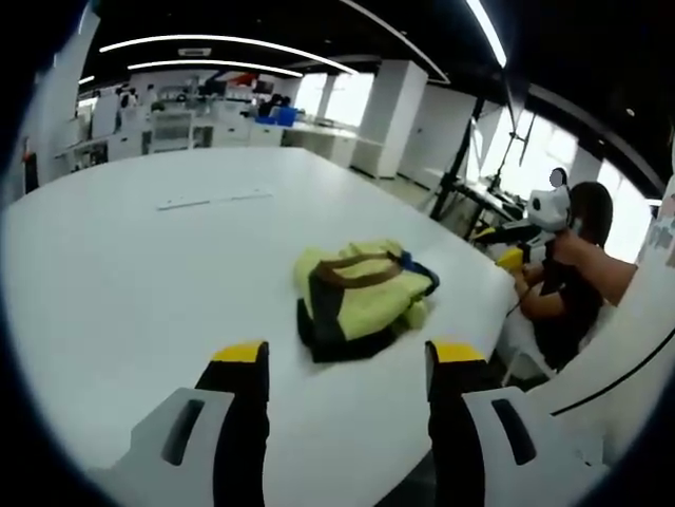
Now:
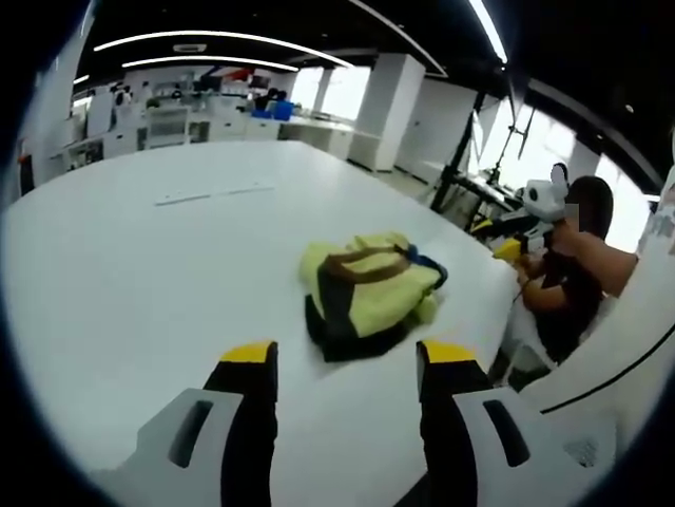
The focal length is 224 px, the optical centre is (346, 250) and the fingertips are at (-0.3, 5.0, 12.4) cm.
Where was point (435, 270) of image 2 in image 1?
[426, 277]
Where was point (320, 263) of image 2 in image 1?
[311, 269]
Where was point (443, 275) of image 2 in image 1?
[434, 281]
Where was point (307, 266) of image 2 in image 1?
[300, 271]
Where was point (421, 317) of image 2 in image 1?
[410, 322]
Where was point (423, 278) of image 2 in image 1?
[413, 284]
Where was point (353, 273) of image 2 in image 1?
[344, 278]
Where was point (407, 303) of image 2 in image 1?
[396, 309]
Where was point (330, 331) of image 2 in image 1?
[319, 334]
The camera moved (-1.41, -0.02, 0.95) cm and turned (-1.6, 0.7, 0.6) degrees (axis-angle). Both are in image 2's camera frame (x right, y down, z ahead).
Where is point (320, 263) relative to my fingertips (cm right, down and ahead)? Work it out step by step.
In image 1: (311, 269)
Lens distortion: too large to triangulate
Depth ≈ 31.3 cm
Right of the camera = (x - centre x) × depth / focal length = (320 - 346) × 31.3 / 224 = -3.6 cm
Down from the camera = (y - centre y) × depth / focal length = (263 - 250) × 31.3 / 224 = 1.8 cm
Offset = (right, down, depth) - fingertips = (-3.6, 1.8, 31.3) - (-0.3, 5.0, 12.4) = (-3.3, -3.2, 18.9) cm
Would closing now pinch that exact spot? no
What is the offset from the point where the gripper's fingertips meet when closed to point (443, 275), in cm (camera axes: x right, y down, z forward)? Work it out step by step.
In image 1: (434, 281)
Lens distortion: too large to triangulate
Depth ≈ 31.7 cm
Right of the camera ≈ 14.8 cm
Down from the camera ≈ 3.8 cm
Offset = (right, down, depth) - fingertips = (14.8, 3.8, 31.7) - (-0.3, 5.0, 12.4) = (15.1, -1.2, 19.3) cm
Would closing now pinch that exact spot? no
